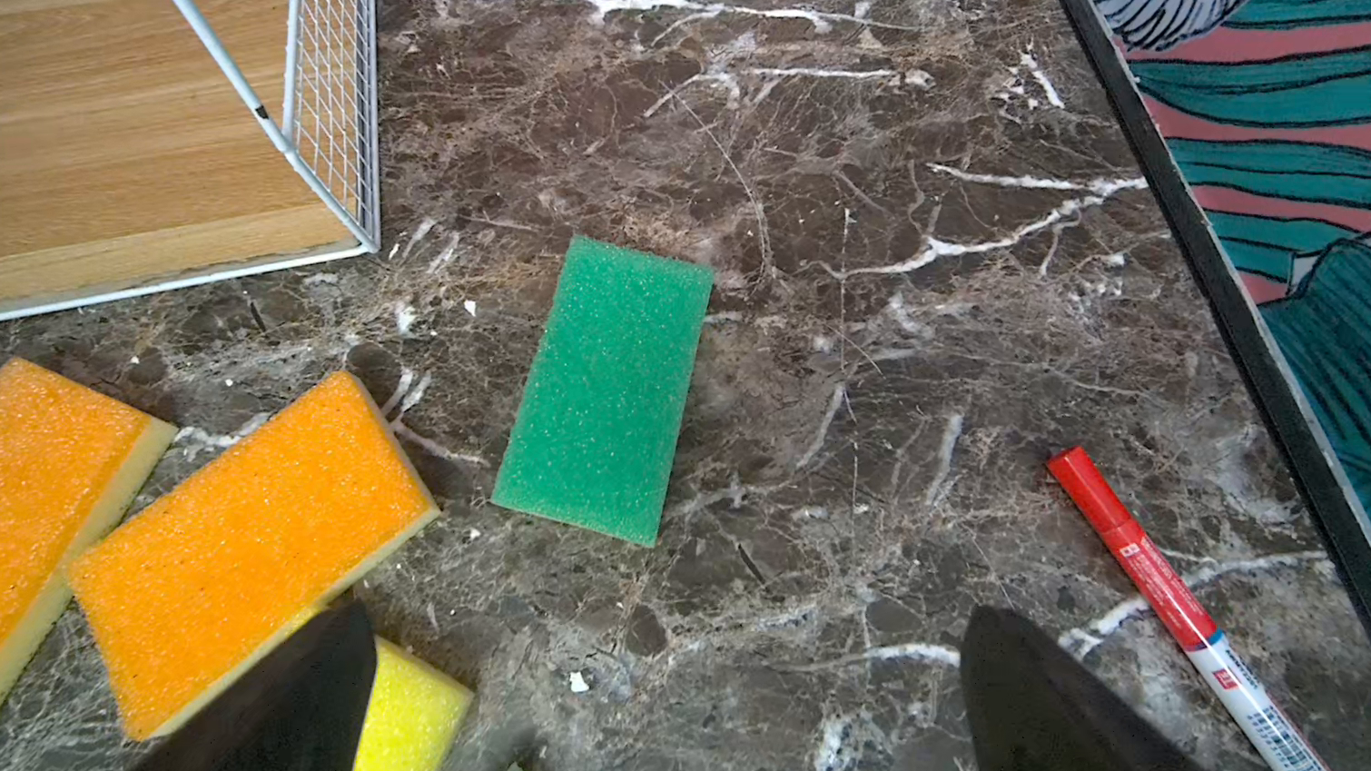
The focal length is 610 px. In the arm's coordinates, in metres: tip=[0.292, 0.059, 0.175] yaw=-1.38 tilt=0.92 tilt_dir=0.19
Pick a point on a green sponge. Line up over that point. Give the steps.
Green sponge: pixel (605, 392)
Going straight down, the gripper lands at: (657, 628)
Offset right in the image ≈ -0.022 m
Offset up in the image ≈ 0.084 m
Image right, in the arm's axes = (cos(yaw), sin(yaw)) = (cos(-1.38), sin(-1.38)) = (0.190, -0.982)
Image up, in the arm's axes = (-sin(yaw), cos(yaw)) = (0.982, 0.190)
Move = offset right · image right + offset up · image up = -0.022 · (0.190, -0.982) + 0.084 · (0.982, 0.190) = (0.078, 0.038) m
Target = tip + move = (0.292, 0.059) + (0.078, 0.038) = (0.370, 0.097) m
Length of the move = √(0.078² + 0.038²) = 0.087 m
Lined up before the move (within 0.02 m)? 0.087 ≥ 0.02, so no
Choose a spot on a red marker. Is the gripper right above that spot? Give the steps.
Red marker: pixel (1157, 581)
Going straight down, the gripper lands at: (657, 628)
Offset right in the image ≈ 0.198 m
Offset up in the image ≈ 0.014 m
Image right, in the arm's axes = (cos(yaw), sin(yaw)) = (cos(-1.38), sin(-1.38)) = (0.190, -0.982)
Image up, in the arm's axes = (-sin(yaw), cos(yaw)) = (0.982, 0.190)
Move = offset right · image right + offset up · image up = 0.198 · (0.190, -0.982) + 0.014 · (0.982, 0.190) = (0.051, -0.192) m
Target = tip + move = (0.292, 0.059) + (0.051, -0.192) = (0.343, -0.133) m
Length of the move = √(0.051² + (-0.192)²) = 0.199 m
Lined up (within 0.02 m)? 0.199 ≥ 0.02, so no
